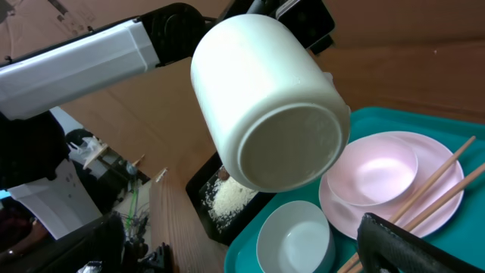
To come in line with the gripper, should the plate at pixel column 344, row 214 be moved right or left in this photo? Left.
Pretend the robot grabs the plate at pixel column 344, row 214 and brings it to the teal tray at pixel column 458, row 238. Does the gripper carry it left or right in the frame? Right.
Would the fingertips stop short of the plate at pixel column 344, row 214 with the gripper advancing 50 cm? No.
